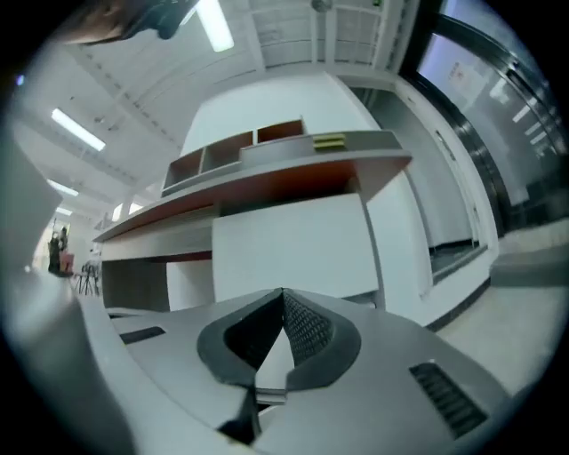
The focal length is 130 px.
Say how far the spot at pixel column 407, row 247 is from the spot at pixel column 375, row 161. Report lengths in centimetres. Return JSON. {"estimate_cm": 62.1}
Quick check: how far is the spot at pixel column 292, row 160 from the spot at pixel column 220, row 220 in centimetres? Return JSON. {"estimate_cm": 12.4}
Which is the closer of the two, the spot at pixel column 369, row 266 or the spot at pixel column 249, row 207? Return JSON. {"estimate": "spot at pixel column 369, row 266"}
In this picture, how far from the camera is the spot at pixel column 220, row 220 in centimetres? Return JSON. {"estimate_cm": 17.4}
